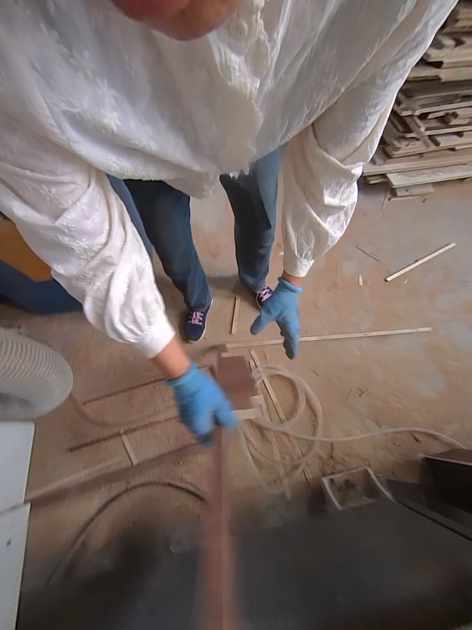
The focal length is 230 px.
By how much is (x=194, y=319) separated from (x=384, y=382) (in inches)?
34.81

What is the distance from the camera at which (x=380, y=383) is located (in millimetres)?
1017

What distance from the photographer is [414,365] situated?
105.1 centimetres

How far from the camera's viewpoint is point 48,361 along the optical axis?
29.58 inches

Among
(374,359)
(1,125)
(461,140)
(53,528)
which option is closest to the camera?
(1,125)

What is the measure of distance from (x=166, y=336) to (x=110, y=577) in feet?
3.21

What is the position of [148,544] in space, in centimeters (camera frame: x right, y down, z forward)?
(-30.8, 80.4, 81.9)

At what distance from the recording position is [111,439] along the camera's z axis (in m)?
0.92

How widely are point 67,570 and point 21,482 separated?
584mm

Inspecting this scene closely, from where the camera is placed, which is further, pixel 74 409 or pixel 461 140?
pixel 461 140

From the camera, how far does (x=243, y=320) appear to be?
44.39 inches

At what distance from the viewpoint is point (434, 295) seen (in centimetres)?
124.2

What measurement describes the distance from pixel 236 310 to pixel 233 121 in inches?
37.35

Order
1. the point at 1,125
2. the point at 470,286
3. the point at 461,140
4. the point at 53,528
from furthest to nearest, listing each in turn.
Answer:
the point at 461,140 > the point at 470,286 > the point at 53,528 > the point at 1,125

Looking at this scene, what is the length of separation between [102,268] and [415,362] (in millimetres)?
1273

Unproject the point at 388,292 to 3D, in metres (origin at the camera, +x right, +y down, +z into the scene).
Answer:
(0.812, -0.121, 1.245)

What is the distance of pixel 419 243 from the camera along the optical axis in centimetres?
136.7

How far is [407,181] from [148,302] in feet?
6.08

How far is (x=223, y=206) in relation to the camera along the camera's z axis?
1.33 metres

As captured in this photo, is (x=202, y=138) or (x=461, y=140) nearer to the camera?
(x=202, y=138)

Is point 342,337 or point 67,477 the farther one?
point 342,337

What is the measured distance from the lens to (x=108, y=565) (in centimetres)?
79.4

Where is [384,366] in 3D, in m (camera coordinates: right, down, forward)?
(0.665, 0.228, 1.047)
